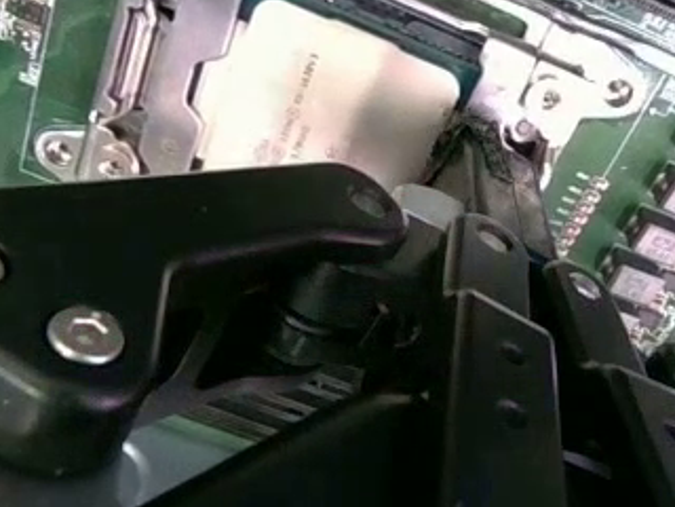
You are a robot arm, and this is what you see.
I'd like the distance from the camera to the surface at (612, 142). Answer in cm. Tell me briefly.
About 15.6 cm.
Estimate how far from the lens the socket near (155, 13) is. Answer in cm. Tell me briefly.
The depth is 15.0 cm.
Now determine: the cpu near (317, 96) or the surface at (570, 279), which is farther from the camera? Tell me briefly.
the cpu near (317, 96)
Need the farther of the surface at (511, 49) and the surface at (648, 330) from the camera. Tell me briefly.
It would be the surface at (648, 330).
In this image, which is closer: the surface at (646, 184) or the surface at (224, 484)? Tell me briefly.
The nearer one is the surface at (224, 484).
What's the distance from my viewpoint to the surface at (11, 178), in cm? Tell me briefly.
Roughly 17.9 cm from the viewpoint.
